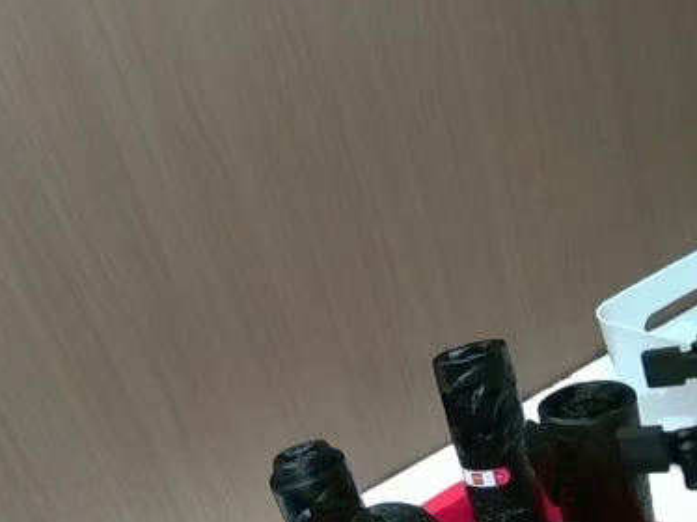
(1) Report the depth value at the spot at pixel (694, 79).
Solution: 72.9 centimetres
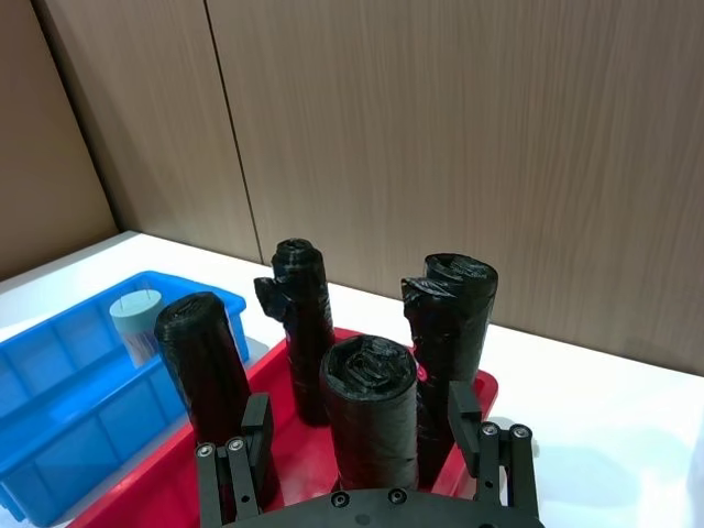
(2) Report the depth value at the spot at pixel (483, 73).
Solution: 37.7 centimetres
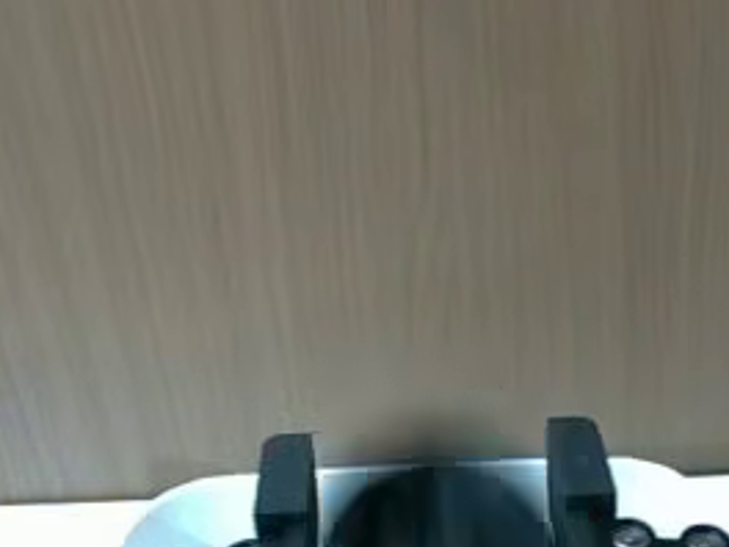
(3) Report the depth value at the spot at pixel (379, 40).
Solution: 41.9 centimetres
